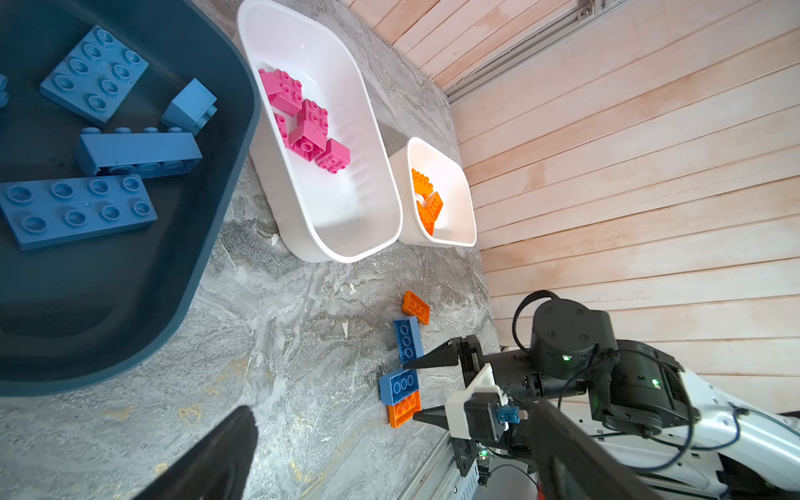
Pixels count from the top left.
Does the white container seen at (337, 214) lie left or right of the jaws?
left

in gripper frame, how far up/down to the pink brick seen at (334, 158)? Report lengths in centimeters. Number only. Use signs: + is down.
-3.5

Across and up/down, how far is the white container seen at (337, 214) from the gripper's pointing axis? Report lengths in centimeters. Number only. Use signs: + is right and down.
-6.7, 3.0

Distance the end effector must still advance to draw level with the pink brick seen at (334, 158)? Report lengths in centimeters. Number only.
29.8

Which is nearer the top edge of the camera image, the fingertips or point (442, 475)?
the fingertips

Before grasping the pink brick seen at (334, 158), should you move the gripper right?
no

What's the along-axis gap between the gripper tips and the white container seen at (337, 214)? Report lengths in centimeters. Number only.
29.6

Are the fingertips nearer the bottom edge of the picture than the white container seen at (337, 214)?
yes

